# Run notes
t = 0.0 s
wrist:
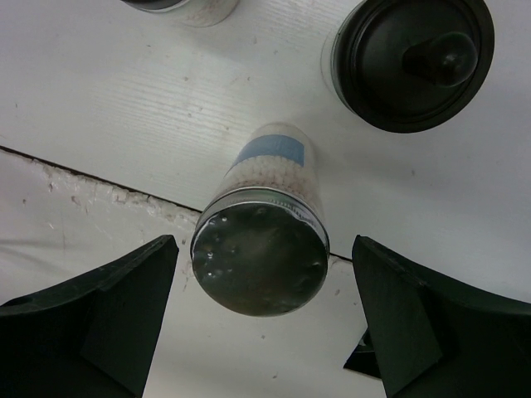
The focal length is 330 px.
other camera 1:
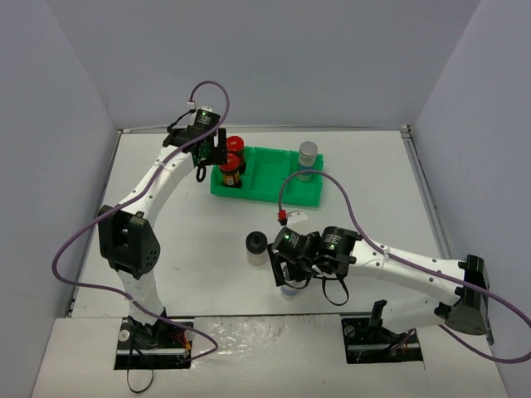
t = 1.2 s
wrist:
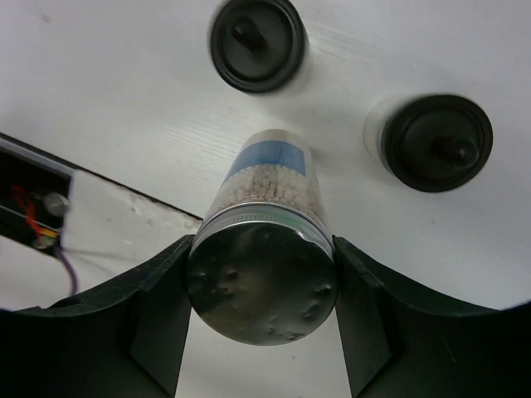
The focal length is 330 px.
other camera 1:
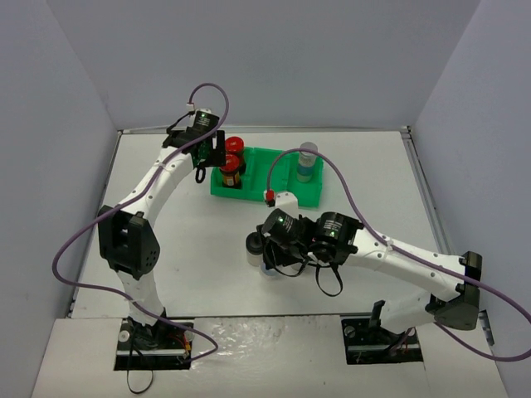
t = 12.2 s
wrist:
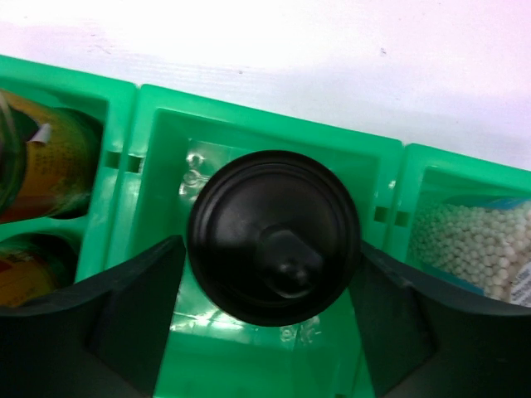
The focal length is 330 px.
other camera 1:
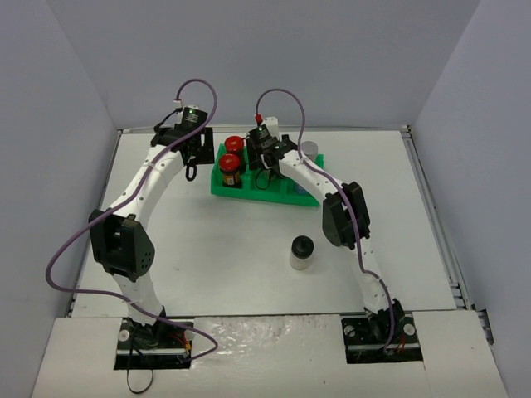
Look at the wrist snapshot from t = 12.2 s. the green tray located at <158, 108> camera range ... 14 centimeters
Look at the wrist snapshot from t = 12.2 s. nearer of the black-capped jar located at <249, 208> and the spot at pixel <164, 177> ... The black-capped jar located at <249, 208>
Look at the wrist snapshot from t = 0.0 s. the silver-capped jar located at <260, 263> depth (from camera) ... 13 centimeters
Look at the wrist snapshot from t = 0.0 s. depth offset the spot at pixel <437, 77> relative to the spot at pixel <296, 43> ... -13 centimeters
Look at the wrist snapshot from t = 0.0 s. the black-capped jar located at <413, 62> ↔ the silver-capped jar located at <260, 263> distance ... 9 centimeters
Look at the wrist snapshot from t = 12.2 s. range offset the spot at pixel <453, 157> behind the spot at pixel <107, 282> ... 6 centimeters
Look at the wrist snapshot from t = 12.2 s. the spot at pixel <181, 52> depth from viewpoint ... 21 centimeters
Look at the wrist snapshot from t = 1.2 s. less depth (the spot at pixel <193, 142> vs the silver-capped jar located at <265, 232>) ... The silver-capped jar located at <265, 232>
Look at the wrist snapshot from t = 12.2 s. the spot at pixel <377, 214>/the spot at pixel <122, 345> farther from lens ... The spot at pixel <377, 214>
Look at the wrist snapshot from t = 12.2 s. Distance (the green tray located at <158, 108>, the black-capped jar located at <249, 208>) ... 7 centimeters
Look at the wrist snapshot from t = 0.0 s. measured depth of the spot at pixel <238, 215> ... 12 centimeters
